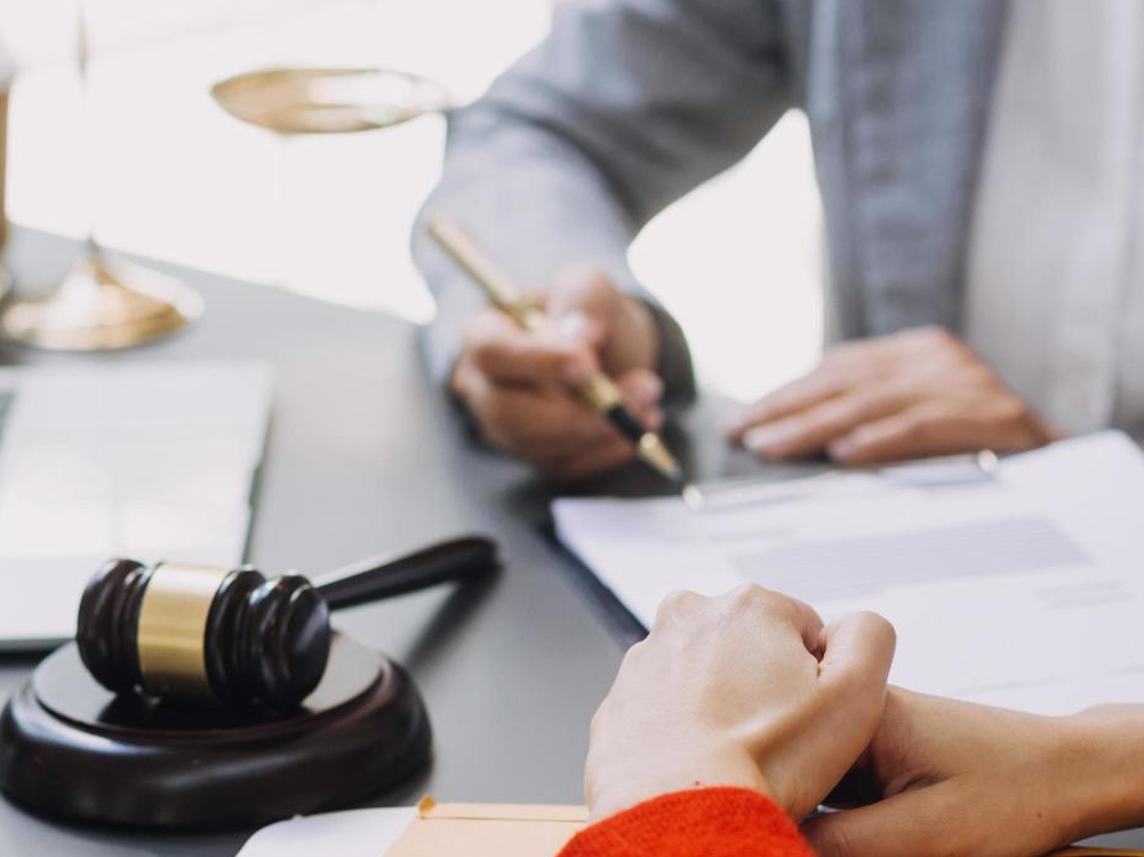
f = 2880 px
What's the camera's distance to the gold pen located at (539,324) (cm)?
102.1
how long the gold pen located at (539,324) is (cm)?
13.0
